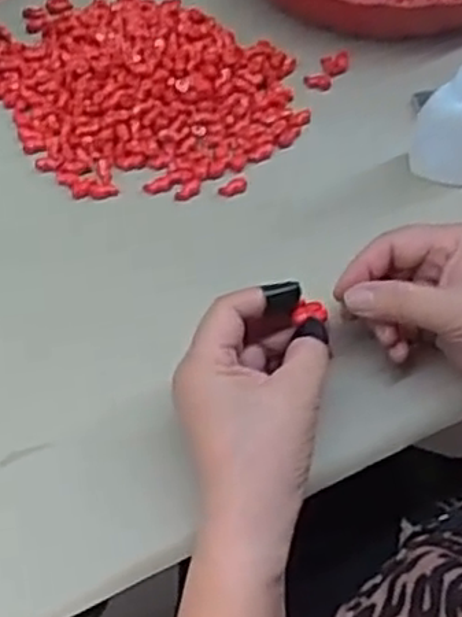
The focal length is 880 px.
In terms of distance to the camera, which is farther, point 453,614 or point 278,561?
point 278,561

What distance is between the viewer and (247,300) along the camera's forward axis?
1.403 feet

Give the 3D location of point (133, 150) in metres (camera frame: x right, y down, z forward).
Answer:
(-0.063, -0.102, 0.568)

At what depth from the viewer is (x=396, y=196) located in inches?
22.19

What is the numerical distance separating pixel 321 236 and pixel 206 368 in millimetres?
176

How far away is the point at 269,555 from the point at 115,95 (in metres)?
0.327

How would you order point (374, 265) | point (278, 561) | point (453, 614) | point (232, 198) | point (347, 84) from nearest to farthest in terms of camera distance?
point (453, 614)
point (278, 561)
point (374, 265)
point (232, 198)
point (347, 84)

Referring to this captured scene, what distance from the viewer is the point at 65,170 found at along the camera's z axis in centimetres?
56.1

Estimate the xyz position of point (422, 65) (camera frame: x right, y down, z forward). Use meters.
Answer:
(0.133, -0.169, 0.632)

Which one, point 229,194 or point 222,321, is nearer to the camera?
point 222,321

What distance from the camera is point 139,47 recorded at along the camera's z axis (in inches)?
23.51

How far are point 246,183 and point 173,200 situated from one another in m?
0.048

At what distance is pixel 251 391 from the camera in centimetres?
40.2

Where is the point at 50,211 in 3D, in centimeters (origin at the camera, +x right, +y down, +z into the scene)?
(-11.6, -6.2, 55.6)

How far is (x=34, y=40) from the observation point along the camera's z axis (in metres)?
0.629

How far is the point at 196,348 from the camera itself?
0.414 meters

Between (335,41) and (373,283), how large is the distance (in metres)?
0.256

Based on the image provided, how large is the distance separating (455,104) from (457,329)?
0.517 ft

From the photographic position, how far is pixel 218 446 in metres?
0.396

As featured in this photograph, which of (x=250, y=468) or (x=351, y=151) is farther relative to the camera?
(x=351, y=151)

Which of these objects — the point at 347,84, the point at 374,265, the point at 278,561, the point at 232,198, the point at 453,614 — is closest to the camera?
the point at 453,614

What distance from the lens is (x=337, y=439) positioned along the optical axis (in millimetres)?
461

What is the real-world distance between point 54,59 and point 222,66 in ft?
0.385
